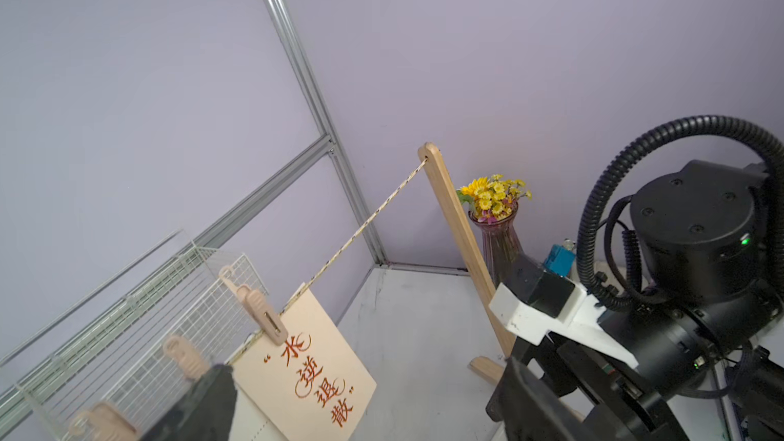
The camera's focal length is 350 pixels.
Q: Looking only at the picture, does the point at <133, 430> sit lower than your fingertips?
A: yes
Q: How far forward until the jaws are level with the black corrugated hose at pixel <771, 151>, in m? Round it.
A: 0.11
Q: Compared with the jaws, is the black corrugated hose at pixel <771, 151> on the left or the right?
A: right
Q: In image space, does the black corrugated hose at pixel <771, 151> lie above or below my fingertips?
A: above
